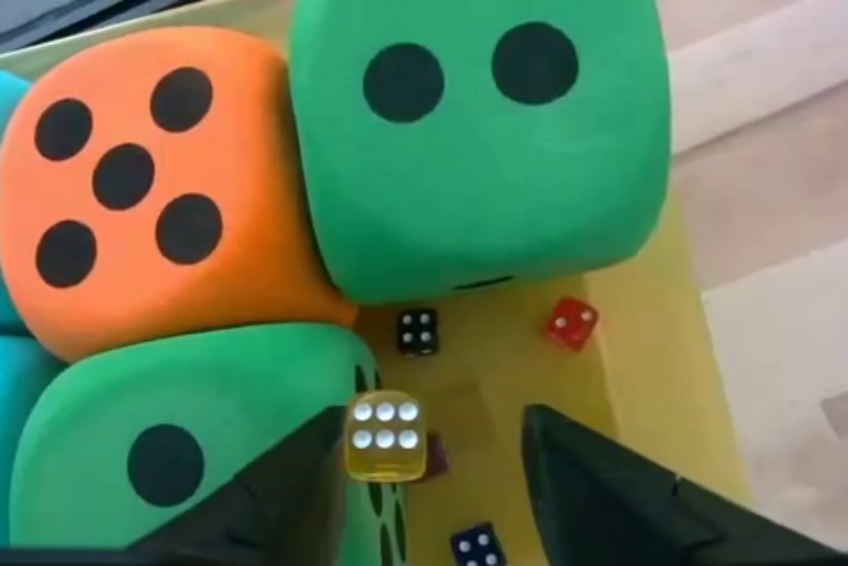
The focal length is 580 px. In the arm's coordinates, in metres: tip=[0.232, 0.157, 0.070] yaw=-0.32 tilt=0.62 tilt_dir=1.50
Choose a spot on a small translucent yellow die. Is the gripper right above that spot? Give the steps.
Small translucent yellow die: pixel (390, 438)
Where the gripper would land: (440, 425)
Gap right in the picture: about -0.007 m
Gap up in the picture: about -0.003 m
Picture right, in the arm's axes = (cos(yaw), sin(yaw)) = (cos(-0.32), sin(-0.32)) = (0.949, -0.315)
Picture up, in the arm's axes = (-sin(yaw), cos(yaw)) = (0.315, 0.949)
Move = gap right * picture right + gap up * picture up = -0.007 * (0.949, -0.315) + (-0.003) * (0.315, 0.949) = (-0.008, -0.001) m
Target = tip + move = (0.232, 0.157) + (-0.008, -0.001) = (0.224, 0.156) m
Length of the move = sqrt((-0.008)^2 + (-0.001)^2) = 0.008 m
Lined up (within 0.02 m)? 0.008 < 0.02, so yes
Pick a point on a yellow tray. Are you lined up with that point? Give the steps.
Yellow tray: pixel (667, 385)
Where the gripper would land: (440, 425)
Gap right in the picture: about 0.066 m
Gap up in the picture: about 0.018 m
Picture right, in the arm's axes = (cos(yaw), sin(yaw)) = (cos(-0.32), sin(-0.32)) = (0.949, -0.315)
Picture up, in the arm's axes = (-sin(yaw), cos(yaw)) = (0.315, 0.949)
Move = gap right * picture right + gap up * picture up = 0.066 * (0.949, -0.315) + 0.018 * (0.315, 0.949) = (0.068, -0.004) m
Target = tip + move = (0.232, 0.157) + (0.068, -0.004) = (0.300, 0.153) m
Length of the move = sqrt(0.068^2 + (-0.004)^2) = 0.068 m
Lined up (within 0.02 m)? 0.068 >= 0.02, so no
